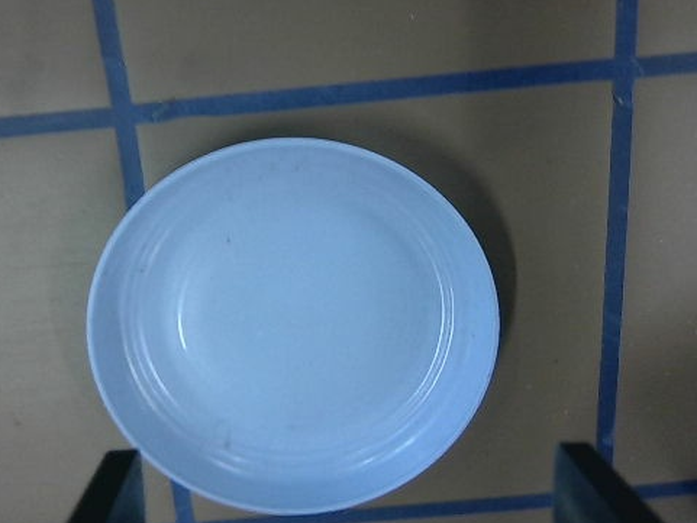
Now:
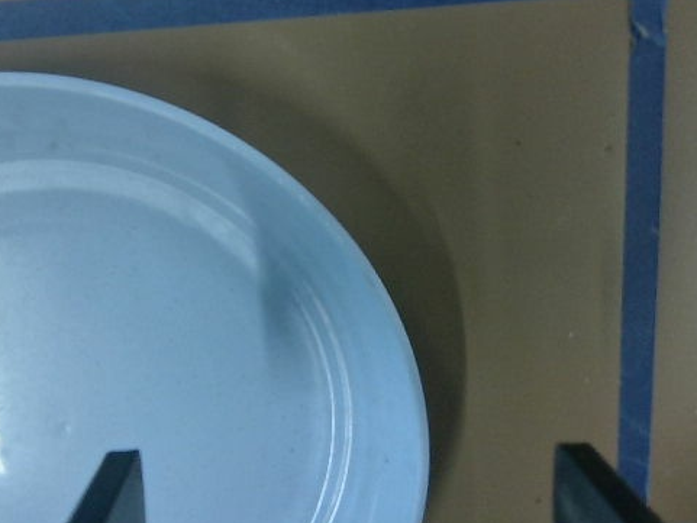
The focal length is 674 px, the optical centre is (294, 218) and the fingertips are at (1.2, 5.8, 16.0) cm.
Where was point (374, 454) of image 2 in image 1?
[466, 332]
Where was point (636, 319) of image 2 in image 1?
[614, 257]
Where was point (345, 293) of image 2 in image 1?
[454, 246]
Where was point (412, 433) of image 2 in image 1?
[488, 320]
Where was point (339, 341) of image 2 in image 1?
[449, 271]
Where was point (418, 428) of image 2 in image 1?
[492, 316]
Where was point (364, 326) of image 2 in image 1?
[463, 263]
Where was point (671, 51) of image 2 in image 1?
[636, 111]
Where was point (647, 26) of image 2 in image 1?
[622, 98]
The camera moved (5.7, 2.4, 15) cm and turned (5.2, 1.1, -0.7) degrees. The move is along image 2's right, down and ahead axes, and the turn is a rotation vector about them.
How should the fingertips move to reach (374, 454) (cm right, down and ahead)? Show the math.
Same point in image 1: (466, 332)
Lens distortion: small
Without the rotation = (466, 332) rotated by (-5.2, -1.1, 0.7) degrees = (454, 397)
Shift in x = 454 - 374 = 80 px
Pixels from centre = 454 - 294 = 160 px
Depth = (focal length * move right - pixels from centre * move ahead) / shift = (674 * 5.7 - 160 * 15) / 80 = (3841.8 - 2400) / 80 = 1441.8 / 80 = 18.0 cm
Right of the camera = (x - centre x) * depth / focal length = (374 - 294) * 18.0 / 674 = 2.1 cm
Down from the camera = (y - centre y) * depth / focal length = (454 - 218) * 18.0 / 674 = 6.3 cm
Offset = (right, down, depth) - fingertips = (2.1, 6.3, 18.0) - (1.2, 5.8, 16.0) = (0.9, 0.5, 2.0) cm
Between the fingers? no
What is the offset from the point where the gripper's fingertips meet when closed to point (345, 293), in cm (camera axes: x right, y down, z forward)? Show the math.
Same point in image 1: (454, 246)
Lens distortion: small
Without the rotation = (454, 246) rotated by (-5.2, -1.1, 0.7) degrees = (441, 309)
Shift in x = 441 - 345 = 96 px
Pixels from centre = 441 - 294 = 147 px
Depth = (focal length * move right - pixels from centre * move ahead) / shift = (674 * 5.7 - 147 * 15) / 96 = (3841.8 - 2205) / 96 = 1636.8 / 96 = 17.1 cm
Right of the camera = (x - centre x) * depth / focal length = (345 - 294) * 17.1 / 674 = 1.3 cm
Down from the camera = (y - centre y) * depth / focal length = (293 - 218) * 17.1 / 674 = 1.9 cm
Offset = (right, down, depth) - fingertips = (1.3, 1.9, 17.1) - (1.2, 5.8, 16.0) = (0.1, -3.9, 1.1) cm
Between the fingers? no
